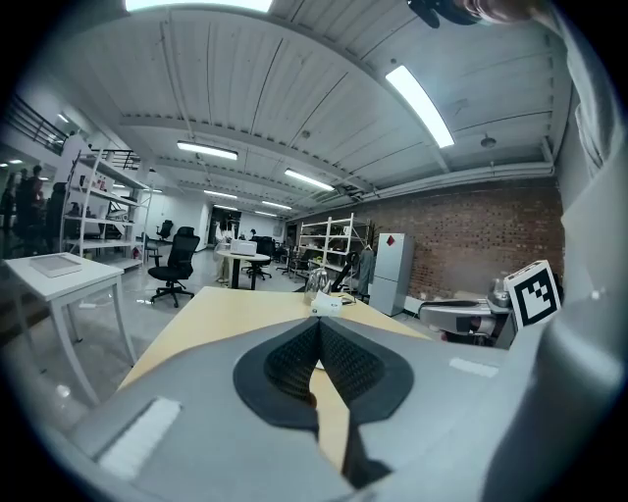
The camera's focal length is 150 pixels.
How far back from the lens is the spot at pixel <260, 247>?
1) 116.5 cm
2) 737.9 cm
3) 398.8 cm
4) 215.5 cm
3) 398.8 cm
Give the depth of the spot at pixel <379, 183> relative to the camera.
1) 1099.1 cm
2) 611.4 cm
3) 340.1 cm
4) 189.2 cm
3) 340.1 cm
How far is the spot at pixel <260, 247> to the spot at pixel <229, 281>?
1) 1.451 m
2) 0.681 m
1) 1.451 m
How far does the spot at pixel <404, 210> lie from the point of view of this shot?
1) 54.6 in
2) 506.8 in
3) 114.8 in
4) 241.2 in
3) 114.8 in
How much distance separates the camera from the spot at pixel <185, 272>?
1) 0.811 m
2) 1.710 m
2) 1.710 m
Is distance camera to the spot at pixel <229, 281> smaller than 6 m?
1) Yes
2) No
1) Yes
